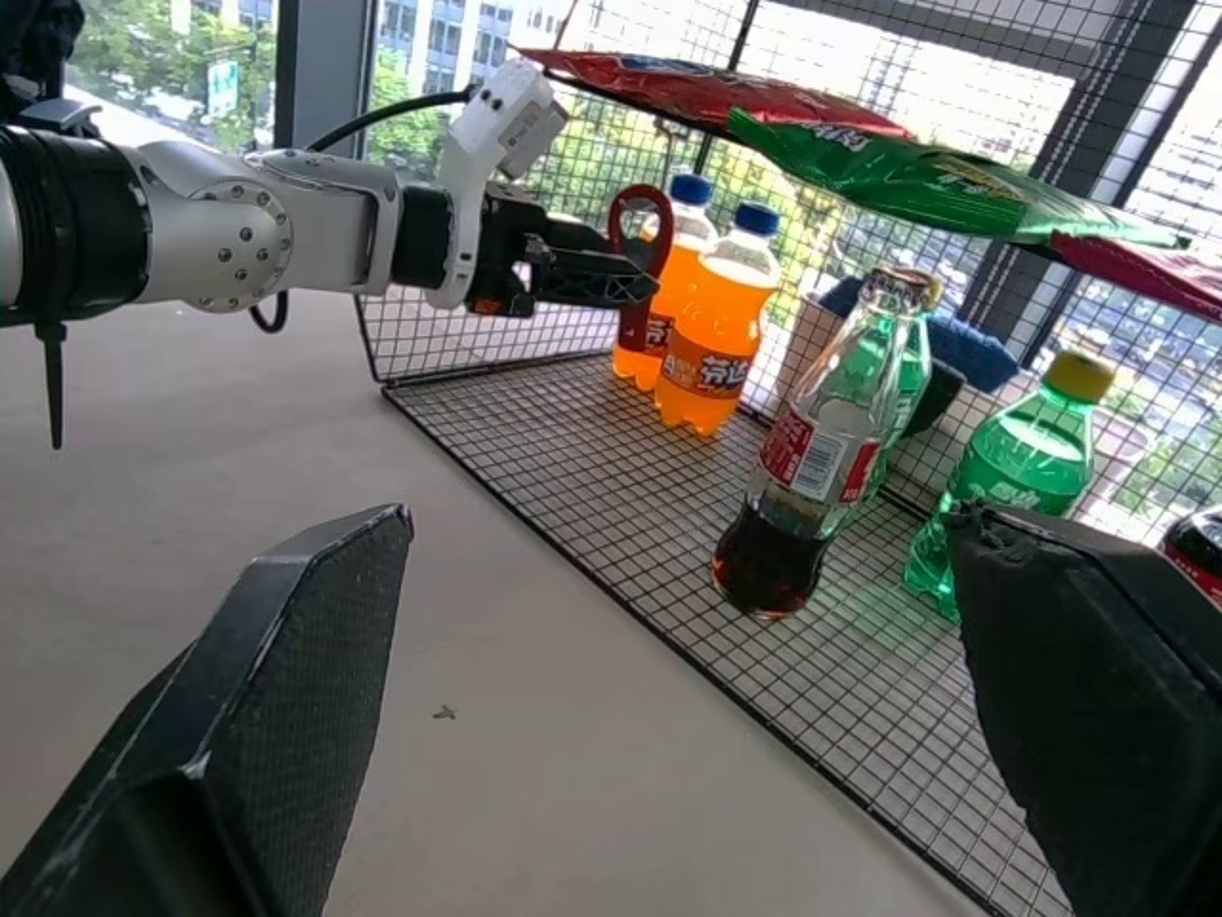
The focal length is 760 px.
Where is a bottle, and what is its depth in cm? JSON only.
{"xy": [715, 335], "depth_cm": 47.8}
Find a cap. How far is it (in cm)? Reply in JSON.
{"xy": [1075, 373], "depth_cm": 35.8}
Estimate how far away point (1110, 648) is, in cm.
6.6
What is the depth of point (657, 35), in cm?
88.1
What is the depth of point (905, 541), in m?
0.470
